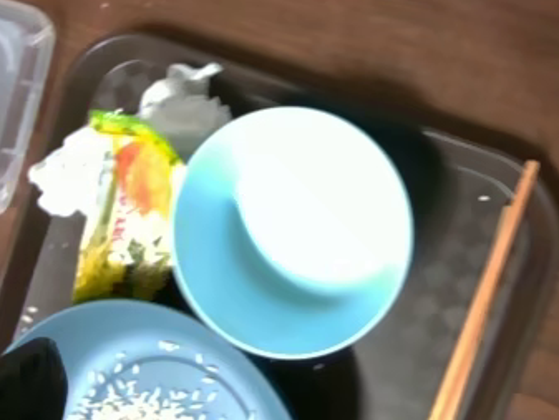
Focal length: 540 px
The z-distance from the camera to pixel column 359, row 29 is 0.30 metres.
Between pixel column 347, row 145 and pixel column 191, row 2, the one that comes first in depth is pixel column 347, row 145.
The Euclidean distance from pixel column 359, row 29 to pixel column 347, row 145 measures 0.08 metres.
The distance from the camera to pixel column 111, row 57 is 0.34 metres.
